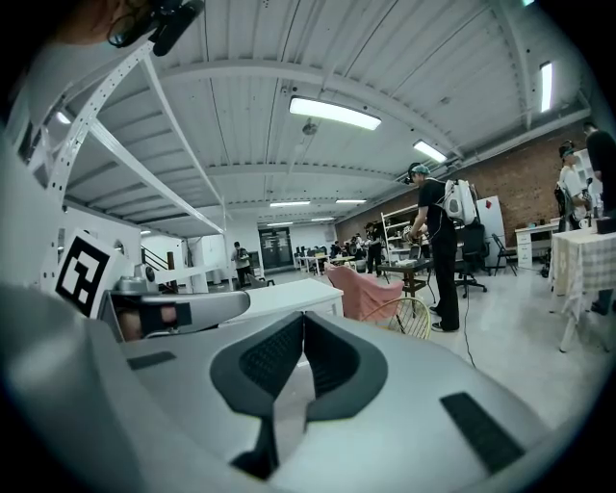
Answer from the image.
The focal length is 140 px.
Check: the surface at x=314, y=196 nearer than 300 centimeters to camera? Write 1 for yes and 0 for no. 0
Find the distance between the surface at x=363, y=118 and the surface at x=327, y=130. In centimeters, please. 73 centimeters
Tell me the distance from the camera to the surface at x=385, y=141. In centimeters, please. 222 centimeters
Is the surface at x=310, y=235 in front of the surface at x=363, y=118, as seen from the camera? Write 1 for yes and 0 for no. 0
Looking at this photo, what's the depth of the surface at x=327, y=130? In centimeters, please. 193 centimeters
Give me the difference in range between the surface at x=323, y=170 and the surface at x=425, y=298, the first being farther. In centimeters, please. 119 centimeters
